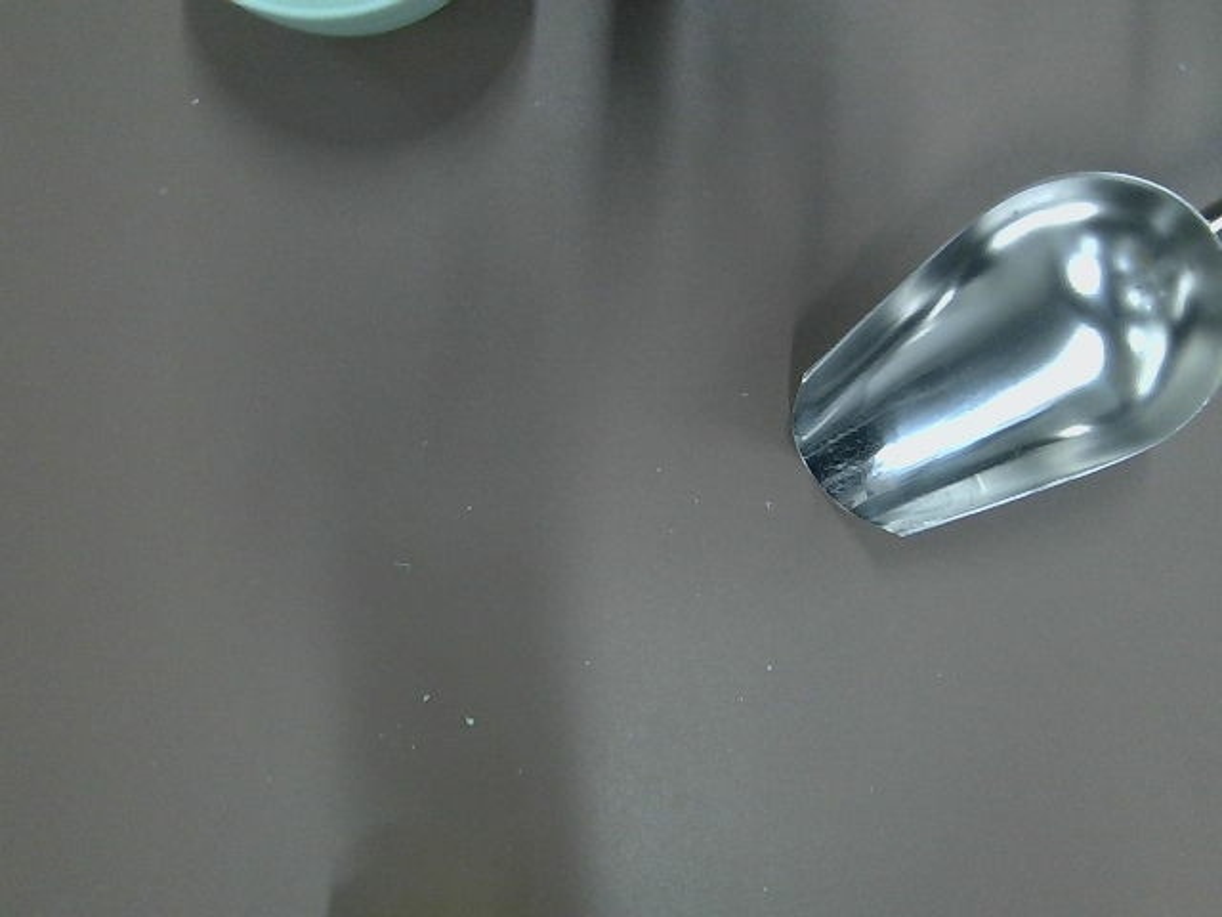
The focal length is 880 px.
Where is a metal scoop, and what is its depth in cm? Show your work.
Position in the image: (1051, 344)
Edge pixels: (967, 229), (1068, 480)
Size in the image = sqrt((1068 - 967)**2 + (480 - 229)**2) = 271 px
Physical size ~ 9.5 cm
Distance = focal length * physical size / size in the image = 880 * 9.5 / 271 = 30.8 cm
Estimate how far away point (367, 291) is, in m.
0.339
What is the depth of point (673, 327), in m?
0.336
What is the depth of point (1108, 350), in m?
0.305
